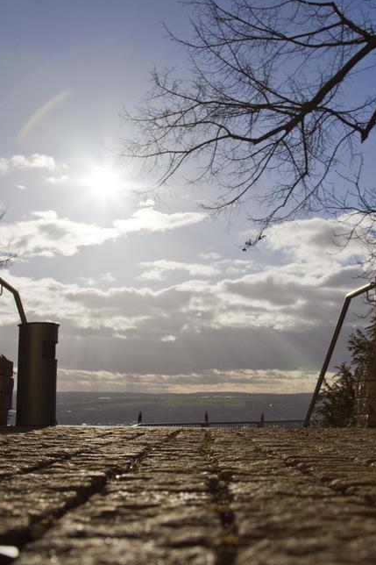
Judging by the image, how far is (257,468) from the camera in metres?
3.40

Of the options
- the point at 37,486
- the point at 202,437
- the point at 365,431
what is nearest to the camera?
the point at 37,486

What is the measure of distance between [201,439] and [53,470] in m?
3.25

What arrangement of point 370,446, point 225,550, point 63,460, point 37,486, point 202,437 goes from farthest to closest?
point 202,437, point 370,446, point 63,460, point 37,486, point 225,550

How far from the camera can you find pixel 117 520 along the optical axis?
199 centimetres

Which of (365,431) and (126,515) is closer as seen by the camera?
(126,515)

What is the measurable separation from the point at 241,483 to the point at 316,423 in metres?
11.7

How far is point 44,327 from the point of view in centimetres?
918

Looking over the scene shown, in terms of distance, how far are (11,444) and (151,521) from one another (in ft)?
11.7

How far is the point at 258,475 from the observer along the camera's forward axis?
3.07 m

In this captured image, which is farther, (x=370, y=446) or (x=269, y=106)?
(x=269, y=106)

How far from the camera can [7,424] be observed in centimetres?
931

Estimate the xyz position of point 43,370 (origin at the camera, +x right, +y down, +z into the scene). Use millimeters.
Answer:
(-2171, 1325, 9062)

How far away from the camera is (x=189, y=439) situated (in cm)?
633

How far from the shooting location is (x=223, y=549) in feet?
5.29

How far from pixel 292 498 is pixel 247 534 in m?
0.65

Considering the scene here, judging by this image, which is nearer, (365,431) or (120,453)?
(120,453)

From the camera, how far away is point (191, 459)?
4021mm

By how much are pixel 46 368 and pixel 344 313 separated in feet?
15.7

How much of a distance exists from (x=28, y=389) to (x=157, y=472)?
6.21 m

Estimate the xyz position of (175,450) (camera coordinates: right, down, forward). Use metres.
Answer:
(-0.10, 1.34, 4.77)

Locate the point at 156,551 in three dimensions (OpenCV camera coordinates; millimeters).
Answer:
(-84, 713, 1584)

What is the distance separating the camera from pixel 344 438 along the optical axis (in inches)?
254
